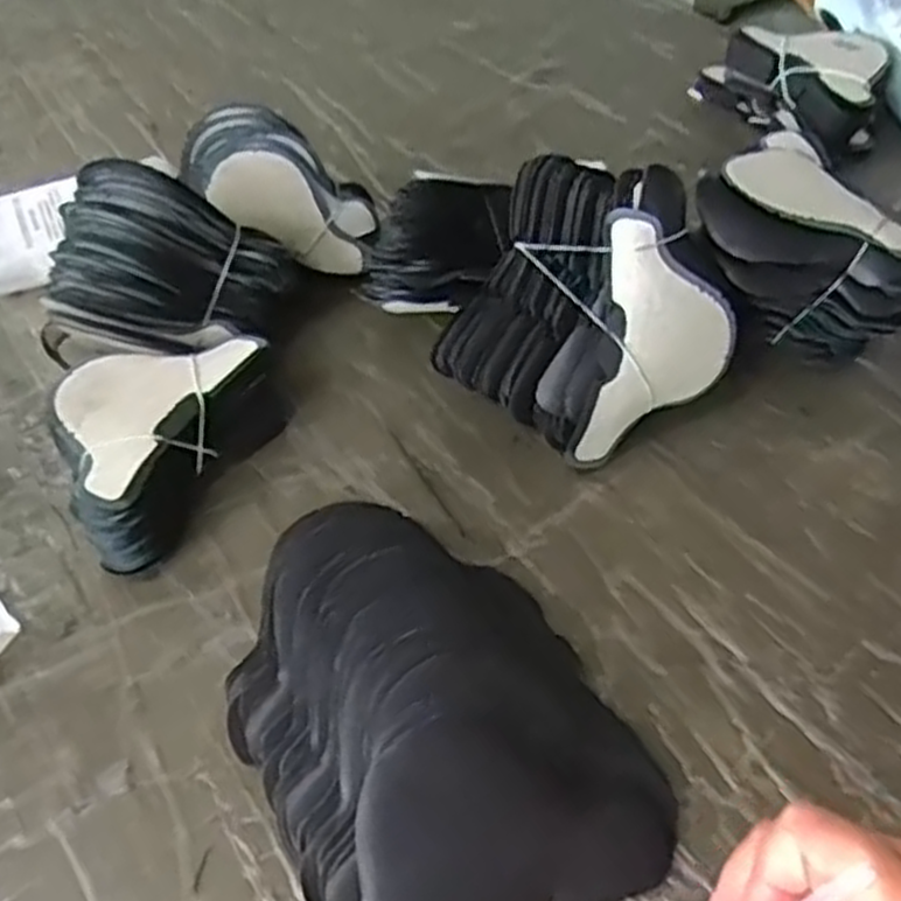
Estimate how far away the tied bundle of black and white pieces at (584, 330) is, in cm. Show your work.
Opposite edges: (671, 170), (542, 436)
Actual span: about 17.0 cm
Span in pixels = sqrt((671 - 542)^2 + (436 - 170)^2) = 296 px
Focal length: about 910 px
Depth = focal length * actual span / span in pixels = 910 * 17.0 / 296 = 52.3 cm
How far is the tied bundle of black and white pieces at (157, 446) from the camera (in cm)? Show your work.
Opposite edges: (241, 336), (113, 573)
Actual span: about 15.2 cm
Span in pixels = sqrt((241 - 113)^2 + (573 - 336)^2) = 269 px
Depth = focal length * actual span / span in pixels = 910 * 15.2 / 269 = 51.4 cm
